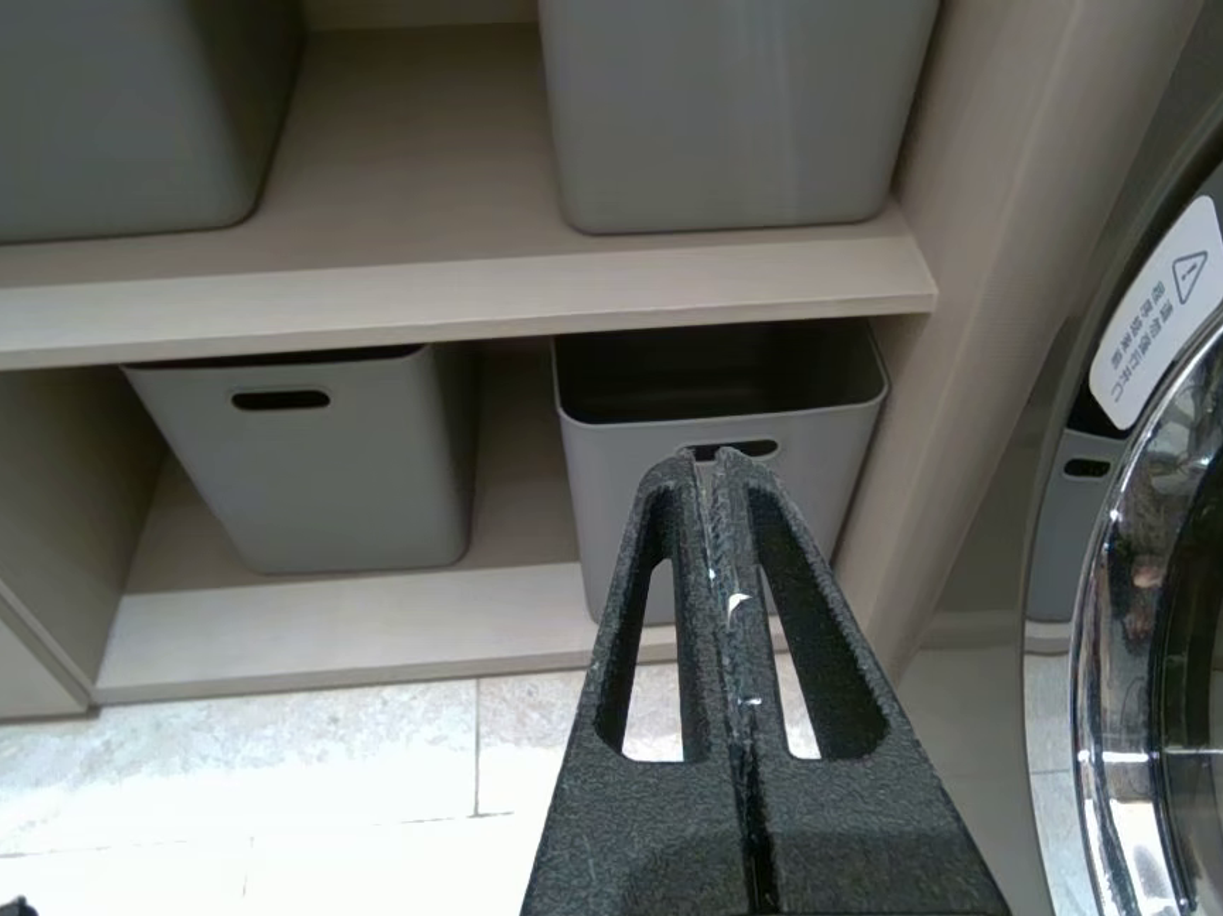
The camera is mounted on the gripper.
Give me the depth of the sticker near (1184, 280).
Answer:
33.7cm
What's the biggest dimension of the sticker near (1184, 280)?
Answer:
8.1cm
